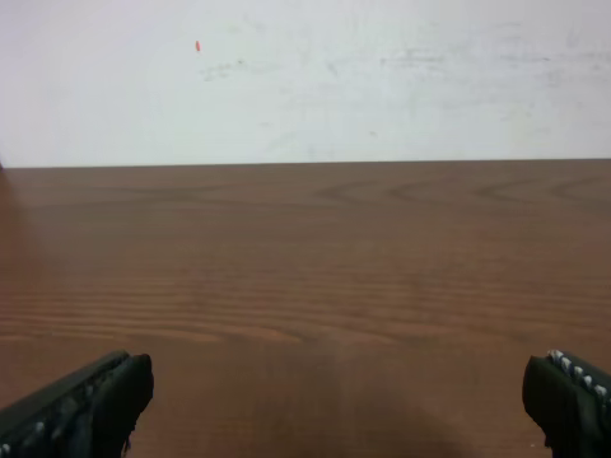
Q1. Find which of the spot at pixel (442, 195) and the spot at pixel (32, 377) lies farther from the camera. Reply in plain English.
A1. The spot at pixel (442, 195), it's more distant.

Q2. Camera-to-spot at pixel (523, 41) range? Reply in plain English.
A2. Its depth is about 49.7 centimeters.

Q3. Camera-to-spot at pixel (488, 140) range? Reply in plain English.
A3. It's 56.8 centimeters away.

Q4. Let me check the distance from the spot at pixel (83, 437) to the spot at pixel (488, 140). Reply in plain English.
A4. The distance is about 59.8 centimeters.

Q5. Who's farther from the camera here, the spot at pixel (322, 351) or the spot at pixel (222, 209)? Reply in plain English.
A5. the spot at pixel (222, 209)

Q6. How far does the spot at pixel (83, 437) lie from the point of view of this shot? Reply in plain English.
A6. Roughly 7.8 centimeters from the viewpoint.

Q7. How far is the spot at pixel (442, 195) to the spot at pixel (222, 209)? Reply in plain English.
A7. The distance is about 27.3 centimeters.

